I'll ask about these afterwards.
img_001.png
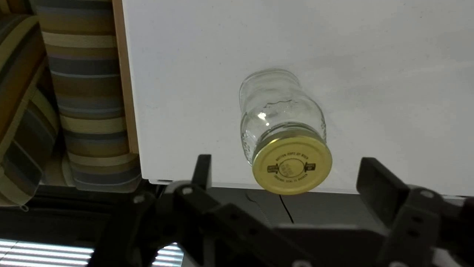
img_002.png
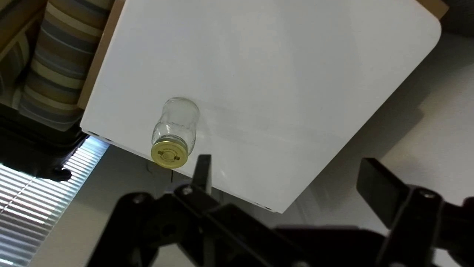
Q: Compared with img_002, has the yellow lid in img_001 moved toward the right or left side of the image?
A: Right
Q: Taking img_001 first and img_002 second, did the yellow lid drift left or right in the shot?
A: Left
